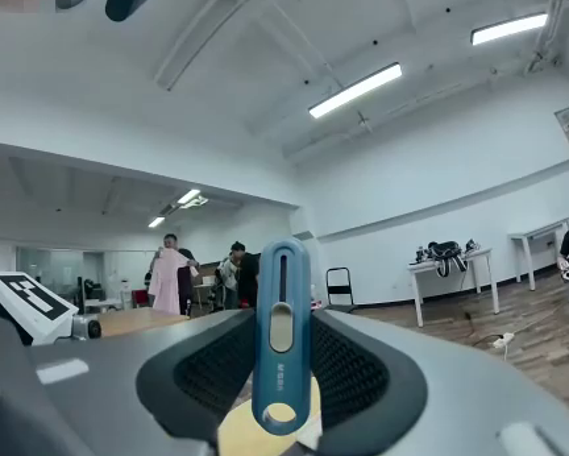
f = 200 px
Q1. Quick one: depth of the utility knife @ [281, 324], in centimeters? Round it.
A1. about 10 cm

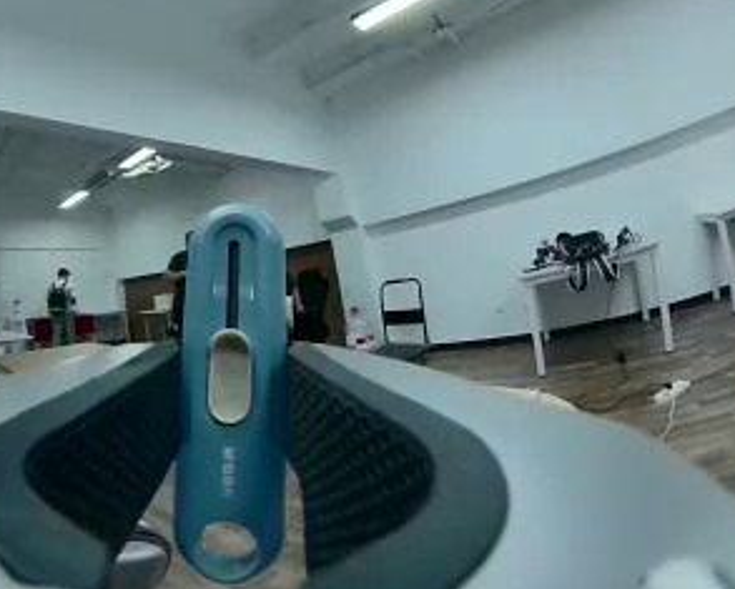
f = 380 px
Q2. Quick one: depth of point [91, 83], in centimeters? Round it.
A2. about 148 cm

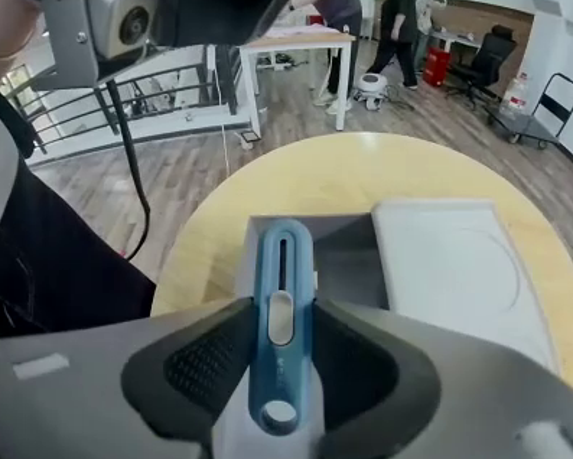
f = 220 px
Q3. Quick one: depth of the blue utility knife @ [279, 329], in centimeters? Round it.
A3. about 10 cm

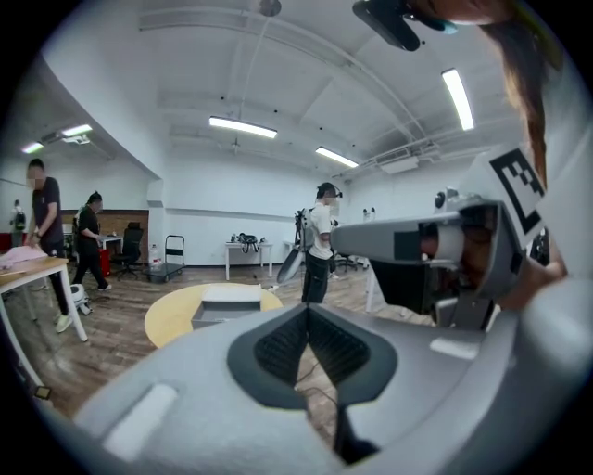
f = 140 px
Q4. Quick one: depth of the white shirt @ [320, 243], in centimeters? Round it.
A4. about 139 cm

